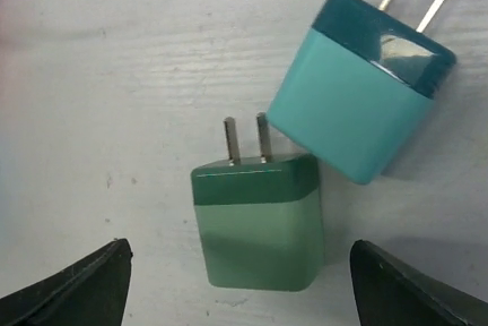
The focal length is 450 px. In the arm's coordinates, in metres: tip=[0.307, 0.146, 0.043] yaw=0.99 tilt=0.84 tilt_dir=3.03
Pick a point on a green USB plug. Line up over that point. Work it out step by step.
Green USB plug: pixel (255, 203)
Spot straight below the gripper: (246, 248)
Gap right in the image ≈ 0.003 m
Gap up in the image ≈ 0.017 m
Image right, in the arm's axes = (cos(yaw), sin(yaw)) = (cos(0.99), sin(0.99)) = (0.549, 0.836)
Image up, in the arm's axes = (-sin(yaw), cos(yaw)) = (-0.836, 0.549)
Move = gap right * image right + gap up * image up = 0.003 * (0.549, 0.836) + 0.017 * (-0.836, 0.549) = (-0.013, 0.012) m
Goal = tip + move = (0.307, 0.146) + (-0.013, 0.012) = (0.294, 0.158) m
Length of the move = sqrt((-0.013)^2 + 0.012^2) = 0.018 m
Lined up before moving (within 0.02 m)? 0.018 < 0.02, so yes
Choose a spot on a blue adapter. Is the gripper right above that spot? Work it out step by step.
Blue adapter: pixel (366, 73)
Spot straight below the gripper: (246, 248)
Gap right in the image ≈ 0.040 m
Gap up in the image ≈ 0.056 m
Image right, in the arm's axes = (cos(yaw), sin(yaw)) = (cos(0.99), sin(0.99)) = (0.549, 0.836)
Image up, in the arm's axes = (-sin(yaw), cos(yaw)) = (-0.836, 0.549)
Move = gap right * image right + gap up * image up = 0.040 * (0.549, 0.836) + 0.056 * (-0.836, 0.549) = (-0.025, 0.064) m
Goal = tip + move = (0.307, 0.146) + (-0.025, 0.064) = (0.282, 0.210) m
Length of the move = sqrt((-0.025)^2 + 0.064^2) = 0.069 m
Lined up (within 0.02 m)? 0.069 >= 0.02, so no
